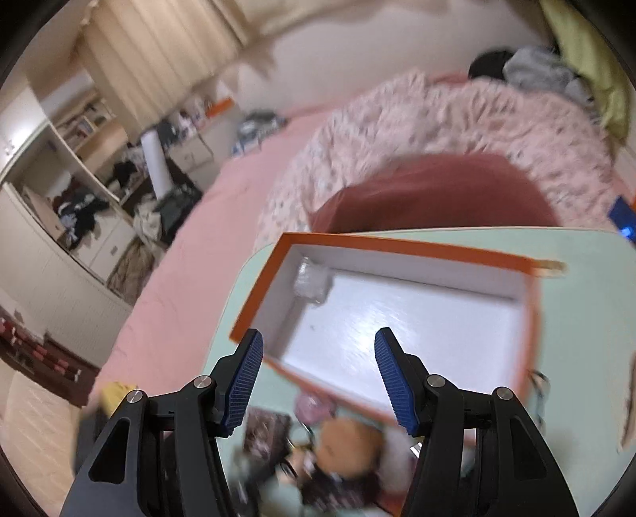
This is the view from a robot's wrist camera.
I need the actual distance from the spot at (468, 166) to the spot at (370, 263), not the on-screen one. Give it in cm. ~19.7cm
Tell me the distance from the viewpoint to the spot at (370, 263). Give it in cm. The camera is 23.4cm from the spot at (370, 263).
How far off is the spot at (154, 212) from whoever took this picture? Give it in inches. It's about 52.5in away.
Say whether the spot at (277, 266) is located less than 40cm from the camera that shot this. yes
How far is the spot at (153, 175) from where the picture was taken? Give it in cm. Approximately 126.2cm.
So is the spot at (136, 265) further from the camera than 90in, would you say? no
